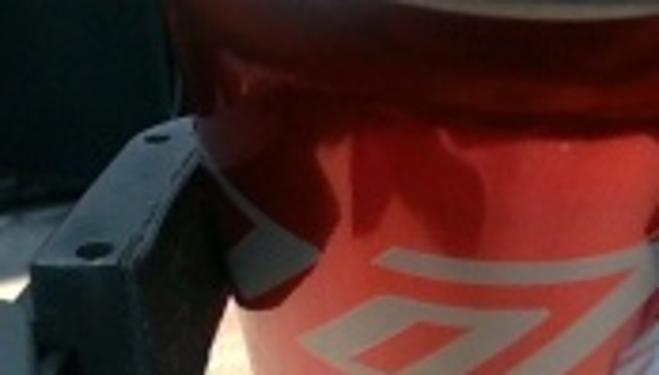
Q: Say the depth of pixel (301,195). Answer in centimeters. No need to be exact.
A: It's roughly 7 cm from the lens.
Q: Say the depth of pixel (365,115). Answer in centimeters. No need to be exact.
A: It's roughly 6 cm from the lens.
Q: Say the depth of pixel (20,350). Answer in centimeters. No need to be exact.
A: It's roughly 7 cm from the lens.
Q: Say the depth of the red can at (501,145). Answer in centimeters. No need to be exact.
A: It's roughly 6 cm from the lens.
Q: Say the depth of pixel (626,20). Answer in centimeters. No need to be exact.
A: It's roughly 5 cm from the lens.
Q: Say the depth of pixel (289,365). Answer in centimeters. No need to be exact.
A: It's roughly 9 cm from the lens.
